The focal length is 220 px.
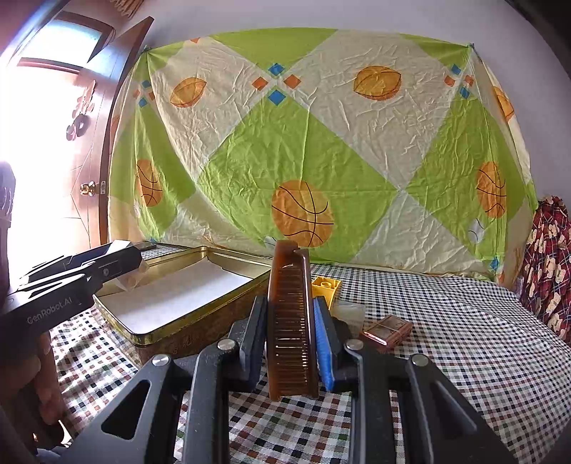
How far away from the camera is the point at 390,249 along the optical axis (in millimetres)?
493

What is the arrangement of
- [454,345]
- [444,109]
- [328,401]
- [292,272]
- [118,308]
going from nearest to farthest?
[292,272] → [328,401] → [454,345] → [118,308] → [444,109]

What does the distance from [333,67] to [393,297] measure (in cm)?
57.6

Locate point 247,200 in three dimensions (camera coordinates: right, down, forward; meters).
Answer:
(-0.102, -0.114, 0.540)

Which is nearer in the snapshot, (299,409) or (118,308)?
(299,409)

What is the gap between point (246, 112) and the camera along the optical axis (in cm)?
49.4

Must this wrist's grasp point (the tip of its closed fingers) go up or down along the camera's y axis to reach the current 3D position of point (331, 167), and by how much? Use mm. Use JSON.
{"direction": "up", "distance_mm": 219}

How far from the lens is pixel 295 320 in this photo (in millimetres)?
109

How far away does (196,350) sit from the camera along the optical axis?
7.70 inches

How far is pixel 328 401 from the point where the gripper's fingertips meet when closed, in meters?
0.10

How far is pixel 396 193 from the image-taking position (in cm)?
46.4

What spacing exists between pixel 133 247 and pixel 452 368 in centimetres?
34.0

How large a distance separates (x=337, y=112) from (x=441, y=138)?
281 millimetres

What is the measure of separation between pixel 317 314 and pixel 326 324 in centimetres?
1.3

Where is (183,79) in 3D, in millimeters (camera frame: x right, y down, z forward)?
(-343, -543, 502)

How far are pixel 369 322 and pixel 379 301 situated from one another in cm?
8.0

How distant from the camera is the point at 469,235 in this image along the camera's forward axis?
1.417ft

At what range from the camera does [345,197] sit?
0.49 metres

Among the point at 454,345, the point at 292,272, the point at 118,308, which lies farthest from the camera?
the point at 118,308

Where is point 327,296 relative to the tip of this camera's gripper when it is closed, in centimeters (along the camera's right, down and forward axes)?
(4.3, 2.0, 11.1)

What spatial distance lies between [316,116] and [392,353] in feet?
1.68

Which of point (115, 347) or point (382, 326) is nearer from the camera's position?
point (115, 347)

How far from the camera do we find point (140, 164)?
22.65 inches

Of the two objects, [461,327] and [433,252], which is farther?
[433,252]

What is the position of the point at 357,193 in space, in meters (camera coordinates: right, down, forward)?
(0.161, -0.121, 0.484)

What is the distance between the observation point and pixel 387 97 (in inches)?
16.59

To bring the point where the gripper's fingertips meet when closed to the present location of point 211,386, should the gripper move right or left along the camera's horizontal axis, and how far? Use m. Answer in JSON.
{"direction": "left", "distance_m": 0.025}
